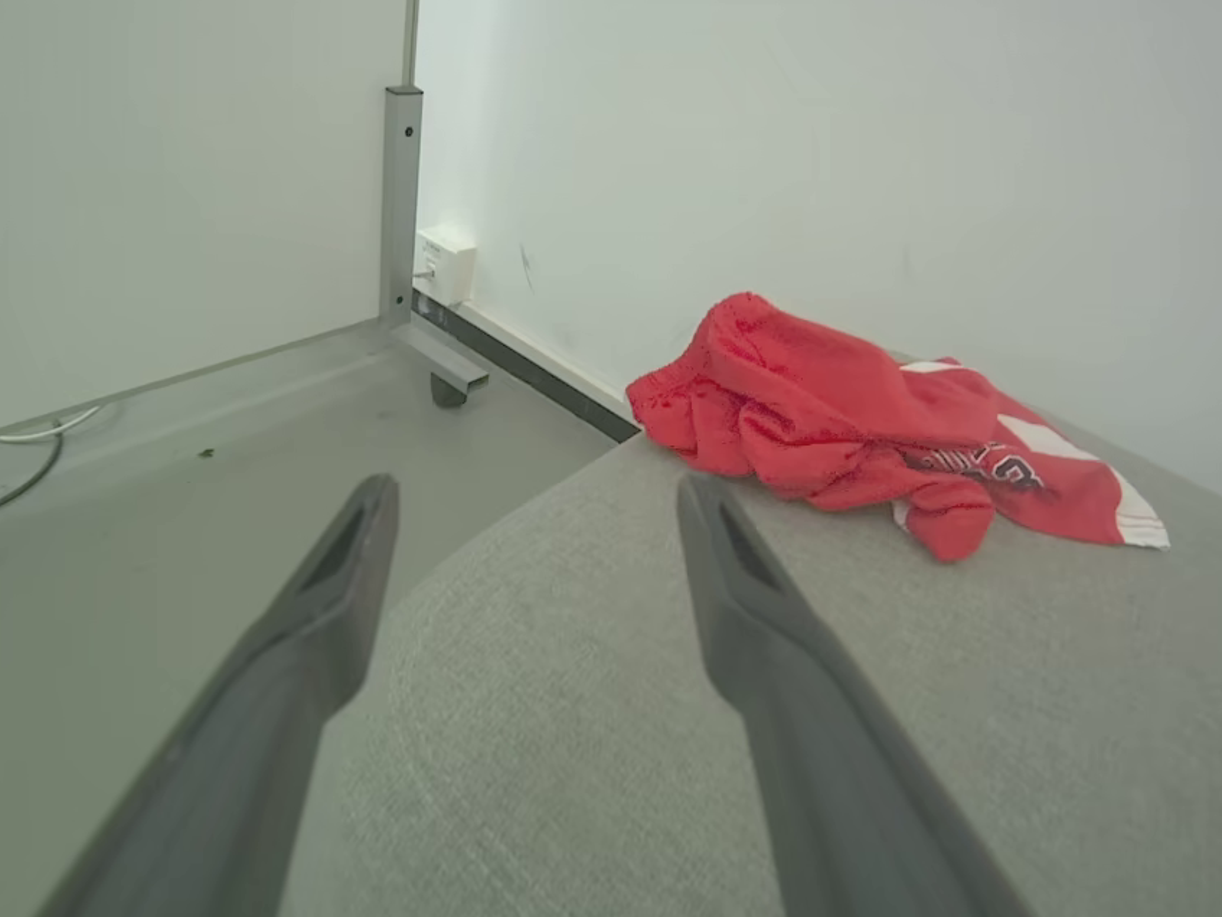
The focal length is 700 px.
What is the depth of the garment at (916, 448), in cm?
35.5
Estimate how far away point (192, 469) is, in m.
0.794
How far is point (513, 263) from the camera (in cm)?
97.3
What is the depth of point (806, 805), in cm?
6.6
